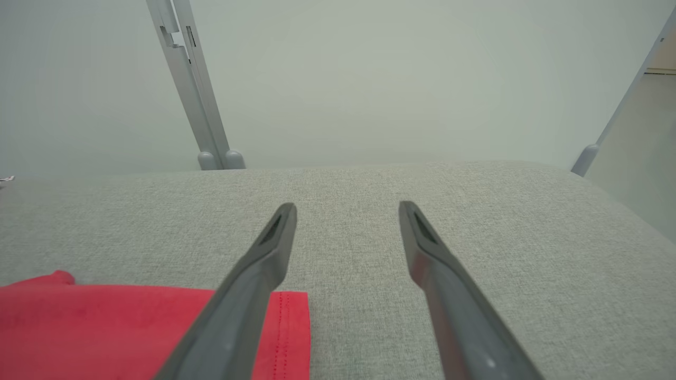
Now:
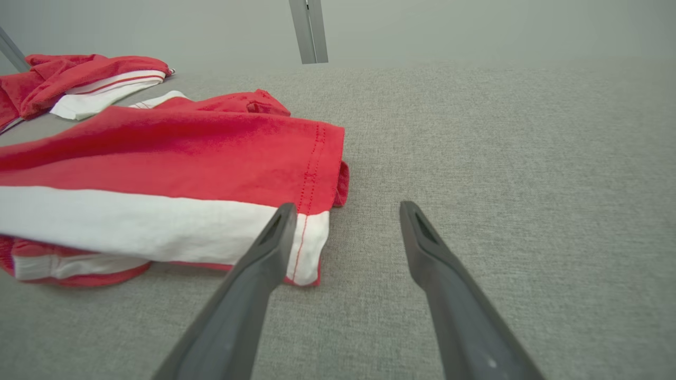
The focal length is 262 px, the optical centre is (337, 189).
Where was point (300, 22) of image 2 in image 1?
[191, 104]
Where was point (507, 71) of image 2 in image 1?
[386, 210]
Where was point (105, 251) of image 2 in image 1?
out of view
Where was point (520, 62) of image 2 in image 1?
[402, 191]
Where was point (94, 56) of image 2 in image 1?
out of view
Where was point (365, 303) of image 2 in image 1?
out of view
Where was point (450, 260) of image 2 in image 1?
on the gripper
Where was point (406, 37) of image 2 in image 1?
[308, 122]
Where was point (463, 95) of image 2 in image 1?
[330, 263]
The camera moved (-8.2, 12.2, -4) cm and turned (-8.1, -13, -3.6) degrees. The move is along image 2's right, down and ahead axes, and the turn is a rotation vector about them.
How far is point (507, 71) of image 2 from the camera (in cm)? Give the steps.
Same point in image 1: (386, 210)
Lens distortion: small
With the camera's turn undone = (386, 210) rotated by (8.1, 13, 3.6) degrees = (451, 178)
Parallax in y = 178 - 71 = 107 px
Pixels from centre = 178 - 189 = -11 px
Depth = (focal length * move down - pixels from centre * move ahead) / parallax = (262 * 12.2 - (-11) * (-4)) / 107 = (3196.4 - 44) / 107 = 3152.4 / 107 = 29.5 cm
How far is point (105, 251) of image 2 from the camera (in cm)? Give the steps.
Same point in image 1: out of view, so can't triangulate
Depth: about 12.4 cm
